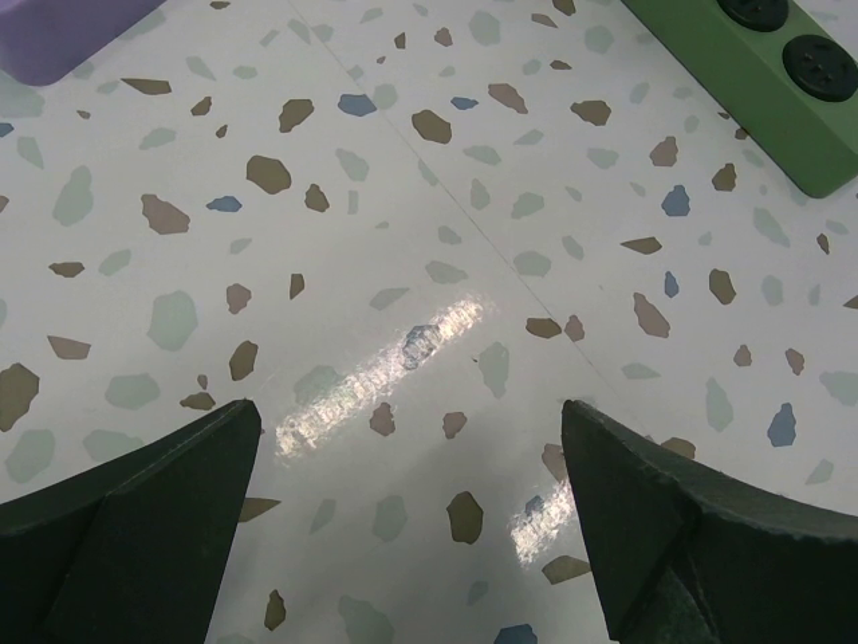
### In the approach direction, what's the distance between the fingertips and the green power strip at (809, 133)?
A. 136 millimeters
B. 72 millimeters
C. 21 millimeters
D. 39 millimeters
A.

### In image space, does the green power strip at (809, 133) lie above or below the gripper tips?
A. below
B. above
B.

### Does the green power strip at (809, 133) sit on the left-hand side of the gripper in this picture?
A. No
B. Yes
A.

